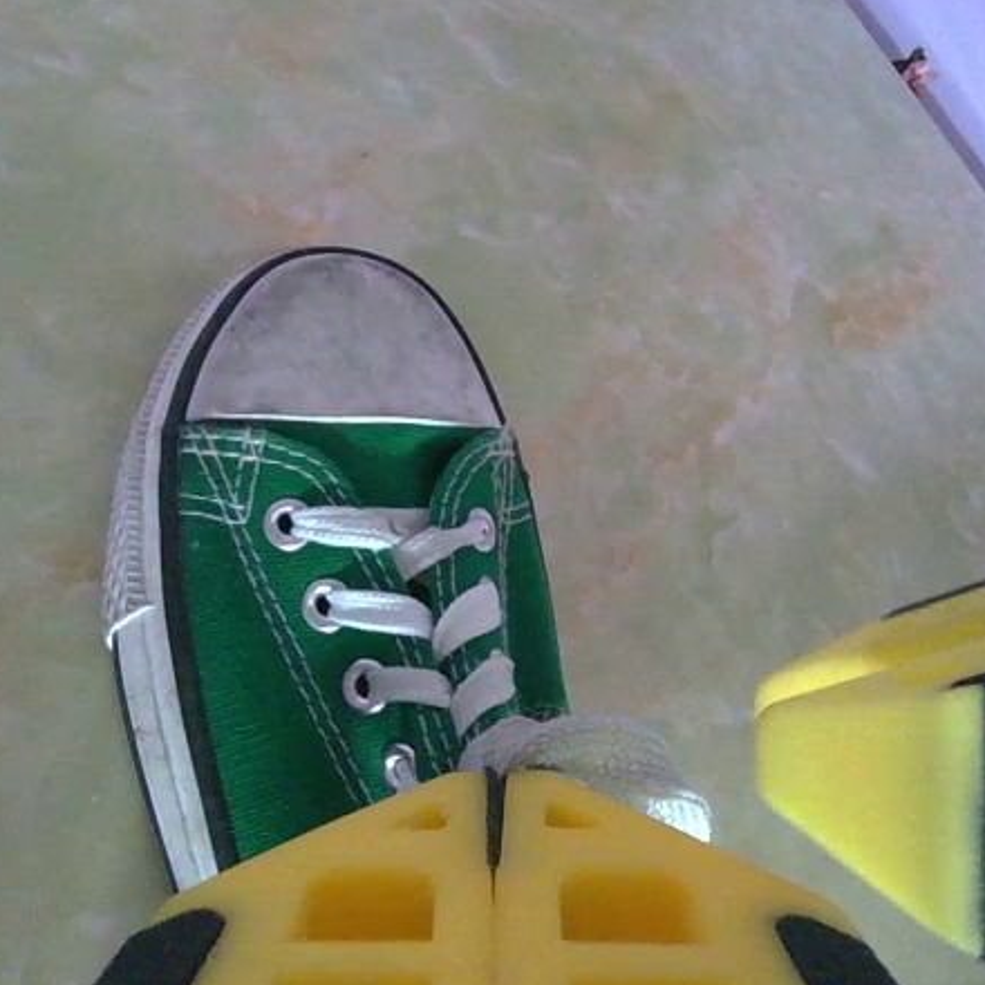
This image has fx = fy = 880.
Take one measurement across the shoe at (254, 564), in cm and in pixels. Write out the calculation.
Physical size ≈ 9.2 cm
Edge pixels: (106, 607), (528, 487)
Size in the image = sqrt((528 - 106)^2 + (607 - 487)^2) = 439 px
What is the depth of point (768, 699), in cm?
16.5
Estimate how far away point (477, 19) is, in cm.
34.7
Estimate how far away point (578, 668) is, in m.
0.229
